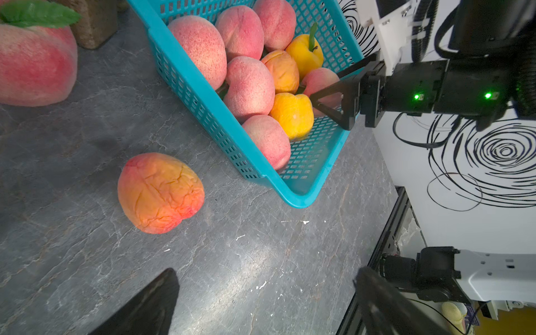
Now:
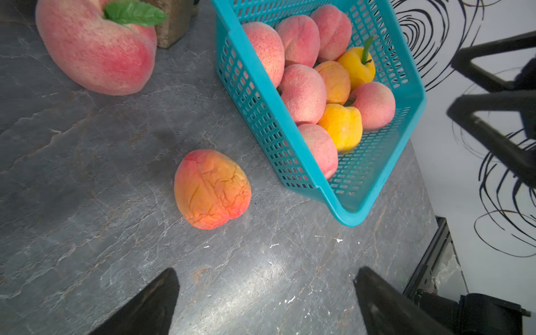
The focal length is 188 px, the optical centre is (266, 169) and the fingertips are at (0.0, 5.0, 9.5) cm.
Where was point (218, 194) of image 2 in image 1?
[164, 197]
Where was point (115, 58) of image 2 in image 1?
[20, 66]
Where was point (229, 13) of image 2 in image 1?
[148, 9]
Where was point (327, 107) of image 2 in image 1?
[277, 96]
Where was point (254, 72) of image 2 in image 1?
[184, 71]
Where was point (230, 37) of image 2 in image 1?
[151, 35]
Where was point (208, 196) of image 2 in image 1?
[153, 200]
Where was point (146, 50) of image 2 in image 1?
[61, 54]
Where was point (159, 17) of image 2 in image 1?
[70, 16]
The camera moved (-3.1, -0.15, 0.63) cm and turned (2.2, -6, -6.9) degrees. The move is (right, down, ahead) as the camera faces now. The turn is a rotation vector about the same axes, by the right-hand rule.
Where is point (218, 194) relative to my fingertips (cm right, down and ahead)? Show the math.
Same point in image 1: (164, 197)
Lens distortion: small
Without the rotation = (164, 197) rotated by (-2.2, 6, 6.9) degrees = (185, 192)
Parallax in x = 185 - 218 = -33 px
Pixels from centre = 185 - 266 = -81 px
Depth = (focal length * move right - pixels from centre * move ahead) / parallax = (188 * (-3.1) - (-81) * 0.63) / (-33) = (-582.8 - (-51.03)) / (-33) = -531.77 / (-33) = 16.1 cm
Right of the camera = (x - centre x) * depth / focal length = (218 - 266) * 16.1 / 188 = -4.1 cm
Down from the camera = (y - centre y) * depth / focal length = (194 - 169) * 16.1 / 188 = 2.1 cm
Offset = (right, down, depth) - fingertips = (-4.1, 2.1, 16.1) - (0.0, 5.0, 9.5) = (-4.1, -2.9, 6.6) cm
Between the fingers? no
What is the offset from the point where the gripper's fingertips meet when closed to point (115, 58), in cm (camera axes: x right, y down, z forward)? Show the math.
Same point in image 1: (20, 66)
Lens distortion: small
Without the rotation = (20, 66) rotated by (-2.2, 6, 6.9) degrees = (83, 62)
Parallax in x = 83 - 115 = -32 px
Pixels from centre = 83 - 266 = -183 px
Depth = (focal length * move right - pixels from centre * move ahead) / parallax = (188 * (-3.1) - (-183) * 0.63) / (-32) = (-582.8 - (-115.29)) / (-32) = -467.51 / (-32) = 14.6 cm
Right of the camera: about -11.8 cm
Down from the camera: about -8.1 cm
Offset = (right, down, depth) - fingertips = (-11.8, -8.1, 14.6) - (0.0, 5.0, 9.5) = (-11.8, -13.1, 5.1) cm
Between the fingers? no
